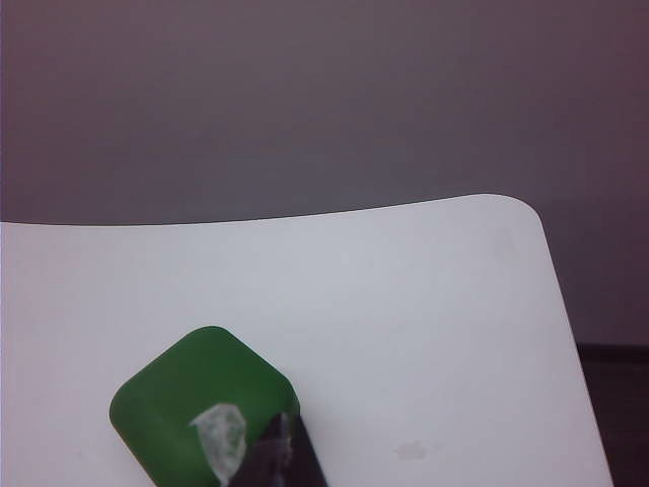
Prompt: Pixel (562,22) is how far from the camera? Give it in centimeters. Digits only.
Response: 59.5

Prompt: Which one is less deep in the scene, pixel (133,302) or the spot located at (188,401)?
Response: spot located at (188,401)

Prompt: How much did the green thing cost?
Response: I can't tell its price from the photo.

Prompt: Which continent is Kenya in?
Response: Africa

Prompt: What is the distance between the camera and pixel (24,466)? Give it in centimeters. Digits only.
Response: 32.0

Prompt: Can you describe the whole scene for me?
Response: A green object with rounded corners lies on a plain white surface, near the bottom of the view. A pale, translucent-looking shape and a dark shape appear in front of it or beside it. Beyond the white surface, the background is a plain dark grey with a purplish tint.

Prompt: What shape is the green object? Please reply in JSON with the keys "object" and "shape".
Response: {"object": "green object", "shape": "square-like with rounded corners"}

